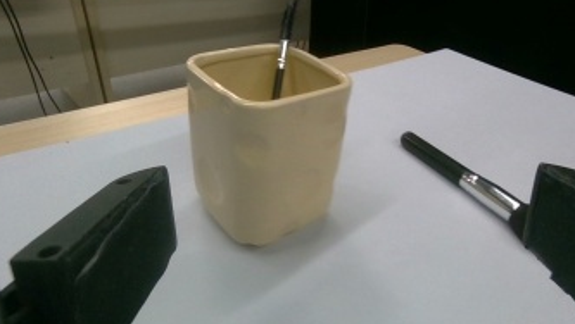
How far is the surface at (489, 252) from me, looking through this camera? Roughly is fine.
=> About 0.26 metres
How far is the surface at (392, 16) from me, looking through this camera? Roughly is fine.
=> About 1.34 metres
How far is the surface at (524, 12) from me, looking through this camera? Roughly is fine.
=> About 0.91 metres
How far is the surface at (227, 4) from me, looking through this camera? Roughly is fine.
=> About 1.57 metres
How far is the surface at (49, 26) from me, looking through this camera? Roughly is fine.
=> About 1.20 metres
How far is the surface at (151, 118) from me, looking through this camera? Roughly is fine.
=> About 0.42 metres
